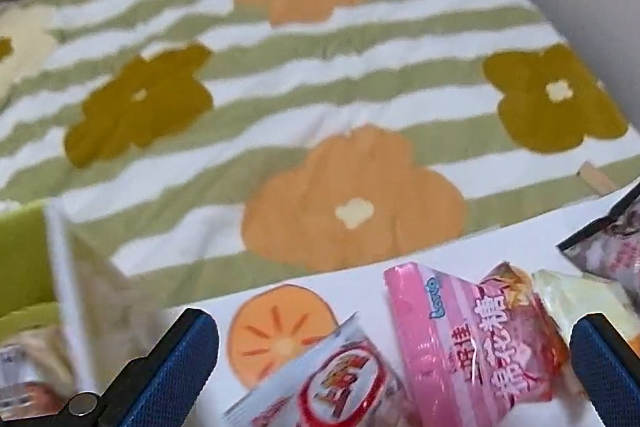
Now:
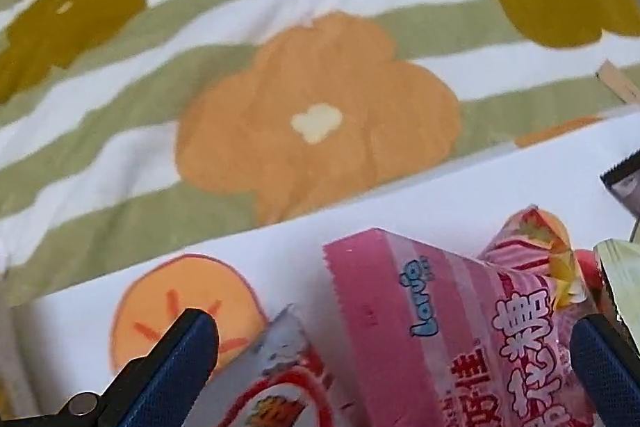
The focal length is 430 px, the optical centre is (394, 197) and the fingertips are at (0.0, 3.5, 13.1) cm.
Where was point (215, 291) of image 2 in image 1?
[303, 307]
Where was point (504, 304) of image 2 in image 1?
[479, 301]
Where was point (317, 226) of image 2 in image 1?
[366, 271]
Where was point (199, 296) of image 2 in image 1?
[293, 310]
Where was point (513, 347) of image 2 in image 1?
[485, 324]
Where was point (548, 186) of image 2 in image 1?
[519, 251]
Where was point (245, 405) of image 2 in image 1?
[333, 359]
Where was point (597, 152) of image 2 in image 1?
[557, 229]
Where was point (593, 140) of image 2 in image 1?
[555, 220]
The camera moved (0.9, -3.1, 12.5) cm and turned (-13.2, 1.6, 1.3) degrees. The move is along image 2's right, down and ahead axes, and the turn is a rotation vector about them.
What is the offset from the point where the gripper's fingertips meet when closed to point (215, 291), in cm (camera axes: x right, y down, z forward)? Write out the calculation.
Same point in image 1: (303, 307)
Lens distortion: noticeable, but triangulation still works here
Without the rotation = (303, 307) rotated by (13.2, -1.6, -1.3) degrees = (295, 208)
Parallax in y = 208 - 291 = -83 px
Pixels from centre = 208 - 197 = 11 px
Depth = (focal length · move down - pixels from centre · move ahead) / parallax = (430 · (-3.1) - 11 · 12.5) / (-83) = (-1333 - 137.5) / (-83) = -1470.5 / (-83) = 17.7 cm
Right of the camera ≈ -8.0 cm
Down from the camera ≈ 4.2 cm
Offset = (right, down, depth) - fingertips = (-8.0, 4.2, 17.7) - (0.0, 3.5, 13.1) = (-8.0, 0.7, 4.6) cm
Would closing now pinch that exact spot? no
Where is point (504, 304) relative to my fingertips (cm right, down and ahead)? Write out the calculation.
Same point in image 1: (479, 301)
Lens distortion: small
Without the rotation = (479, 301) rotated by (13.2, -1.6, -1.3) degrees = (466, 198)
Parallax in y = 198 - 304 = -106 px
Pixels from centre = 198 - 197 = 1 px
Depth = (focal length · move down - pixels from centre · move ahead) / parallax = (430 · (-3.1) - 1 · 12.5) / (-106) = (-1333 - 12.5) / (-106) = -1345.5 / (-106) = 12.7 cm
Right of the camera ≈ 3.4 cm
Down from the camera ≈ 3.3 cm
Offset = (right, down, depth) - fingertips = (3.4, 3.3, 12.7) - (0.0, 3.5, 13.1) = (3.4, -0.2, -0.4) cm
Would closing now pinch that exact spot? maybe
